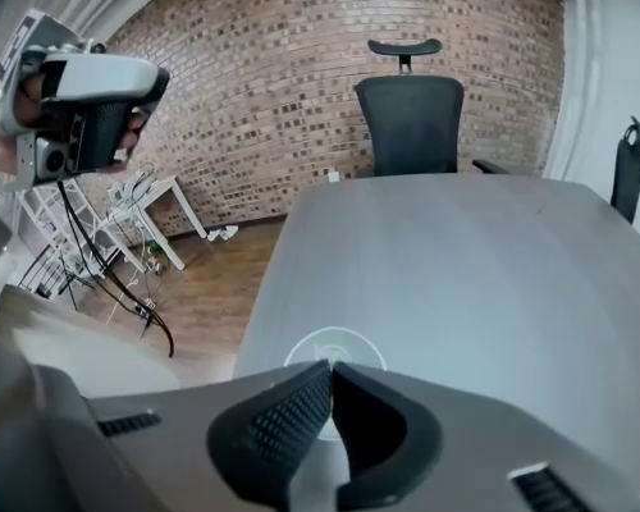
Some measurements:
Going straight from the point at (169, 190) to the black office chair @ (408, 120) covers 2.4 m.
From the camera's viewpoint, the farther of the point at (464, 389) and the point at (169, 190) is the point at (169, 190).
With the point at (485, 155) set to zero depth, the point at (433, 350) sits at -1.1 m.
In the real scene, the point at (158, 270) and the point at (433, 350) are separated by 2.5 m, point to point.
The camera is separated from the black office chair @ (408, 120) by 0.8 m.
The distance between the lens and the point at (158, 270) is 1.8 m.
